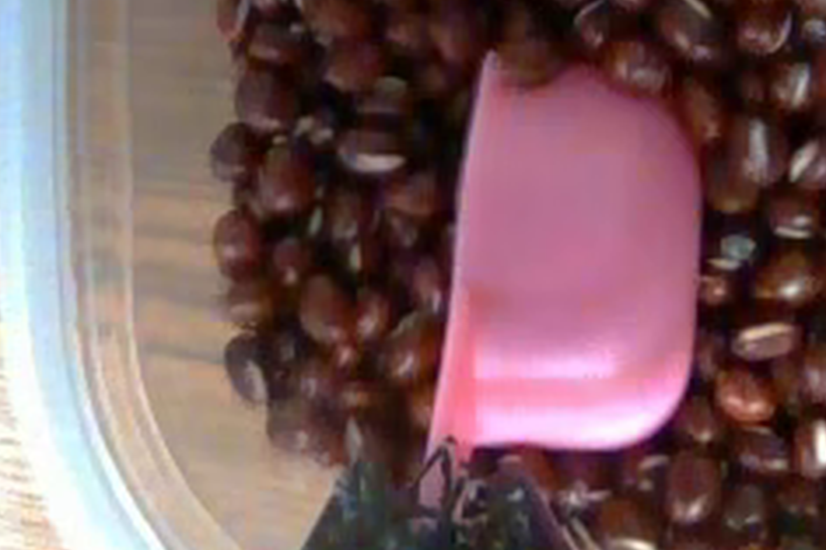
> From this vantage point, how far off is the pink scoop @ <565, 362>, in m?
0.108 m
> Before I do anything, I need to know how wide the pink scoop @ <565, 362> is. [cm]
2.3 cm
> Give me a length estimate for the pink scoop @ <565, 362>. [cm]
3.6 cm
